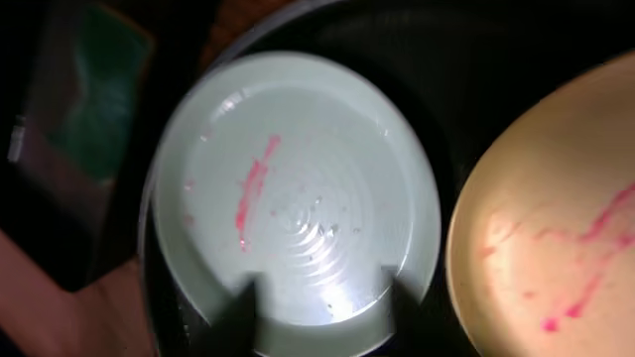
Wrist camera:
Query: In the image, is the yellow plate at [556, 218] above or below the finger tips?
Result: above
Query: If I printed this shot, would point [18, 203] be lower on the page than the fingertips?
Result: no
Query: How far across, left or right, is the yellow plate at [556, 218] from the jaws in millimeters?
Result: 108 mm to the right
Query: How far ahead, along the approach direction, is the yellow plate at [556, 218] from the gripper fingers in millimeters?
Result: about 51 mm
